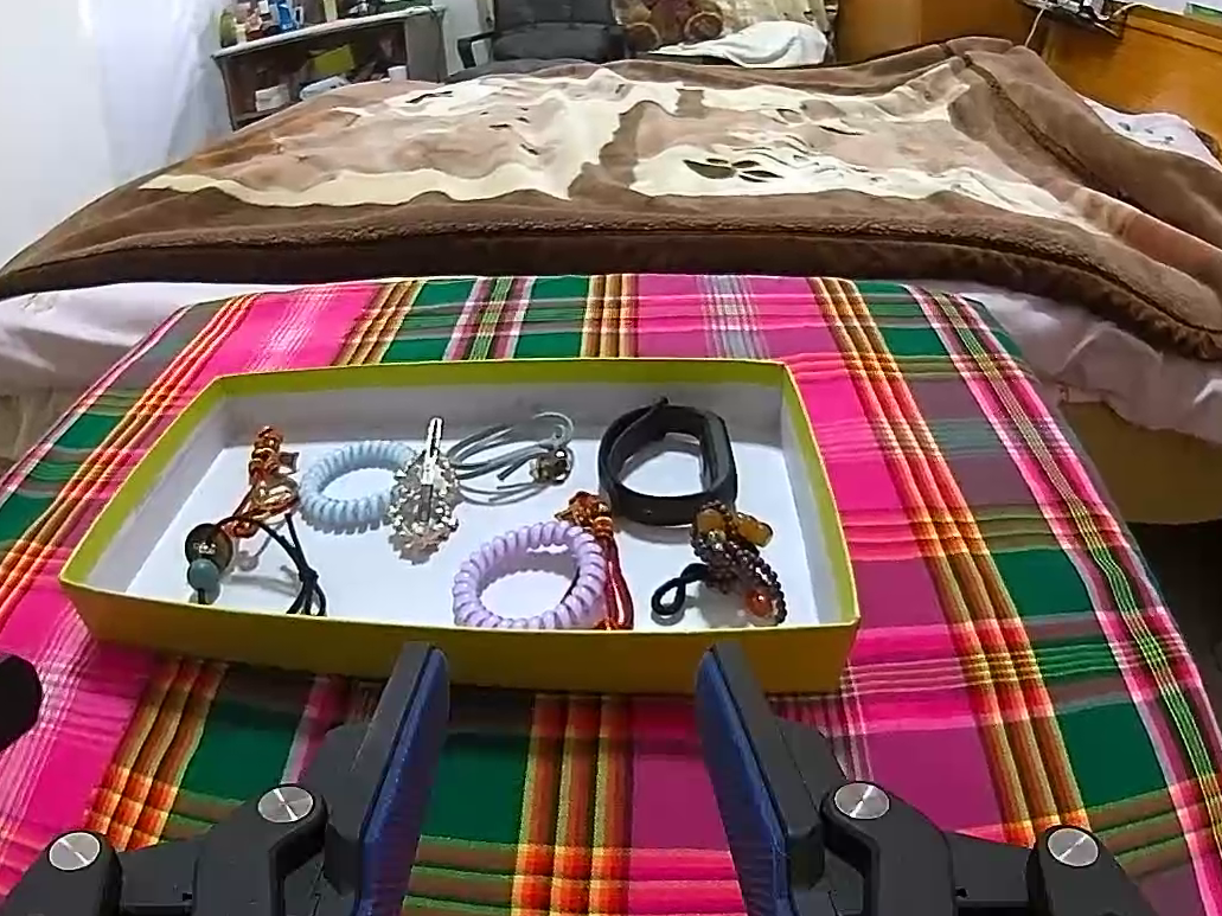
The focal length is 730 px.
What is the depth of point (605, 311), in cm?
42.3
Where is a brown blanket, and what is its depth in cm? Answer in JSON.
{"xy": [765, 153], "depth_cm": 97.3}
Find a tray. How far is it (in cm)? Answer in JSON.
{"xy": [238, 629], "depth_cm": 21.7}
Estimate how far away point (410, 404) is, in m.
0.334
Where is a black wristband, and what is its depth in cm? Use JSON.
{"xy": [660, 421], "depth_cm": 31.2}
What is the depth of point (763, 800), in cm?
7.7
